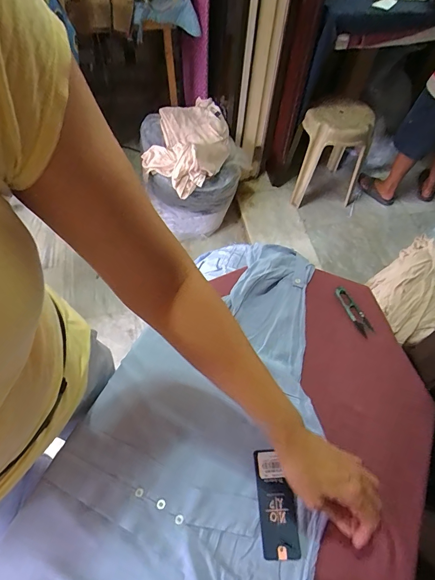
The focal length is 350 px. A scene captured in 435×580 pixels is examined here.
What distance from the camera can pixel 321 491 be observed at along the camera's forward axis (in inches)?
14.96

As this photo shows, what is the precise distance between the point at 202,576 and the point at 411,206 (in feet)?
6.286

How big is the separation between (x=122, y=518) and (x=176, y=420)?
13.2cm

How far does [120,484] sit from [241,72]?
5.301 ft

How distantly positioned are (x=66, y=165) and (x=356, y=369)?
489 millimetres

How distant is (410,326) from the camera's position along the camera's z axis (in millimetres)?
915

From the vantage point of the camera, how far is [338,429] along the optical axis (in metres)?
0.508

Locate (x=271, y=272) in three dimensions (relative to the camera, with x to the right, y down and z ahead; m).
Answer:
(0.096, -0.030, 0.621)

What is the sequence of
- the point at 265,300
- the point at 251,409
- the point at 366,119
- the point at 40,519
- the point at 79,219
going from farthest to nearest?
the point at 366,119, the point at 265,300, the point at 40,519, the point at 251,409, the point at 79,219

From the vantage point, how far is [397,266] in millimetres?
993

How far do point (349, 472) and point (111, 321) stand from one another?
132.8 centimetres

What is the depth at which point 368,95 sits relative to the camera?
1.875 meters

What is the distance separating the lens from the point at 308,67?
1.454m

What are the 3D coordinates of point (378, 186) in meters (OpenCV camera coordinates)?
(0.927, -0.597, 1.995)

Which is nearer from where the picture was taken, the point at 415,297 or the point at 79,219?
the point at 79,219

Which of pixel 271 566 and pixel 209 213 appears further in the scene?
pixel 209 213

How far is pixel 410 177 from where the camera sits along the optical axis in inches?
78.34

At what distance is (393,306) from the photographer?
945 mm

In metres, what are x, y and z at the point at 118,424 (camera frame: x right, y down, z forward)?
(-0.144, 0.196, 0.506)

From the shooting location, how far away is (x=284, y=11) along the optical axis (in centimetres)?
125.4

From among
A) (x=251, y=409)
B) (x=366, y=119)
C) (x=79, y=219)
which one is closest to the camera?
(x=79, y=219)

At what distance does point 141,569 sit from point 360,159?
1617 mm

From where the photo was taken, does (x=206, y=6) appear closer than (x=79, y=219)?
No
